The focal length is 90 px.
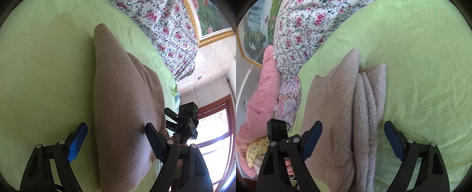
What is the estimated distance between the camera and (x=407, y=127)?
8.9 centimetres

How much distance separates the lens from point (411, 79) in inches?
4.12

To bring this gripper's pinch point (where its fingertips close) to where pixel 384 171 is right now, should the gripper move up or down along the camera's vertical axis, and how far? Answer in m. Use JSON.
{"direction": "down", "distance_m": 0.061}

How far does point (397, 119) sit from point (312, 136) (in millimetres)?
104

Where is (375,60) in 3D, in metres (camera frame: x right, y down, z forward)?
(0.048, -0.079, 0.180)

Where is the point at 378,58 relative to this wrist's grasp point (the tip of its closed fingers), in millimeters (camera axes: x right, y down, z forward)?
(52, -118, 43)

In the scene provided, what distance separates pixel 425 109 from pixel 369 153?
0.281 ft

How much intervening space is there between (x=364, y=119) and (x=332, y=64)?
280 millimetres

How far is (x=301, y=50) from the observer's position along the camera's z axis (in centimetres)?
38.3

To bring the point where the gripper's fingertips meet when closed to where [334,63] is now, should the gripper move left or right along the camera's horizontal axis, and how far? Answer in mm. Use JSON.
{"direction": "left", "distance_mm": 69}

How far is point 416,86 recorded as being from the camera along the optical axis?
0.313ft

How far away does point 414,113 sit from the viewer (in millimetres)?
89

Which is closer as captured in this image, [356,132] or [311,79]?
[356,132]

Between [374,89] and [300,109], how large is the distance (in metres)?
0.560

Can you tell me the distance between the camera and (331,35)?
293mm

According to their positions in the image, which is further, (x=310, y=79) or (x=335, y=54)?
(x=310, y=79)

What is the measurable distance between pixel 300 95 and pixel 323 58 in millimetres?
427

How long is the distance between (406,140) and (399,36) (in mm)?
177

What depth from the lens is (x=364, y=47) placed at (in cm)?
21.6

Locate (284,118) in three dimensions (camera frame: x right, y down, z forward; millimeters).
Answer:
(-554, 178, 560)

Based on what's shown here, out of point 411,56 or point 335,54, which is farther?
point 335,54

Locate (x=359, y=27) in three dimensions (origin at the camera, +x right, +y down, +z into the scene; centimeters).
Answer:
(2.0, -21.1, 21.5)

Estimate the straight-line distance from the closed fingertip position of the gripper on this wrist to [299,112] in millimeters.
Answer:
551

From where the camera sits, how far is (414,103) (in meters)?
0.093

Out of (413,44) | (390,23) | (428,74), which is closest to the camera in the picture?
(428,74)

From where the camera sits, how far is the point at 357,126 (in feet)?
0.341

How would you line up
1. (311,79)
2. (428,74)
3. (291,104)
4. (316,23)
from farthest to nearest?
(291,104)
(311,79)
(316,23)
(428,74)
